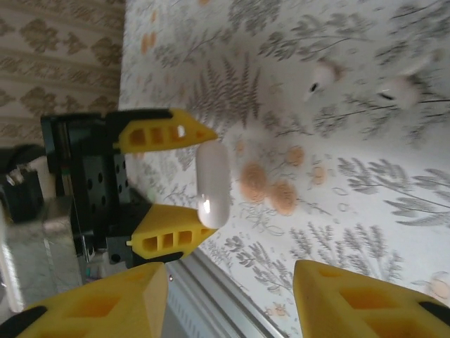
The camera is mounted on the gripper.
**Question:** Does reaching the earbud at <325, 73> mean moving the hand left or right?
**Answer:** right

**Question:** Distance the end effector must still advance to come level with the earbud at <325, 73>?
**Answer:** about 5.2 in

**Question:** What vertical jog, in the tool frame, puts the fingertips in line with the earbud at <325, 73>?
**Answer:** 2.0 in up

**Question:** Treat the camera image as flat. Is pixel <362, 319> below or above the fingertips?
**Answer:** below

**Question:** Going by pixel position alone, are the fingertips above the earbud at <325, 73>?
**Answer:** no

